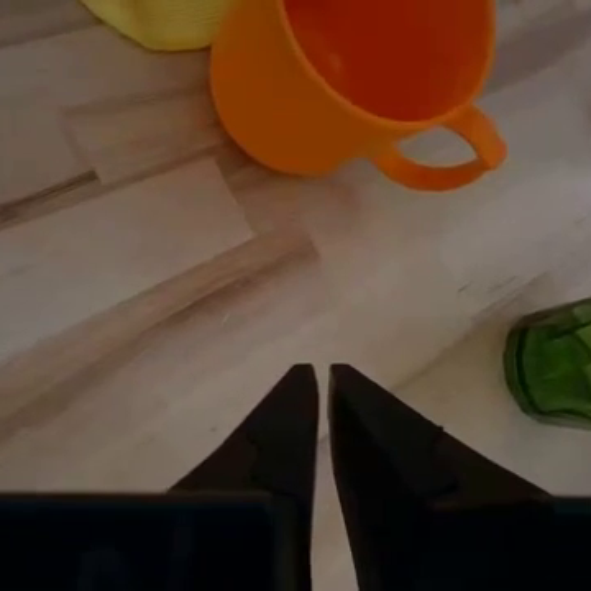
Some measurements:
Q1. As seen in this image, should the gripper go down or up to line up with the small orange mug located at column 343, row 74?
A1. up

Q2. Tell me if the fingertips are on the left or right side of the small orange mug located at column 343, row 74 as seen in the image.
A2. left

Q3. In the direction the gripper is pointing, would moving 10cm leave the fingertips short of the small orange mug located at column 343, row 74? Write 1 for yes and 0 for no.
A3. 1

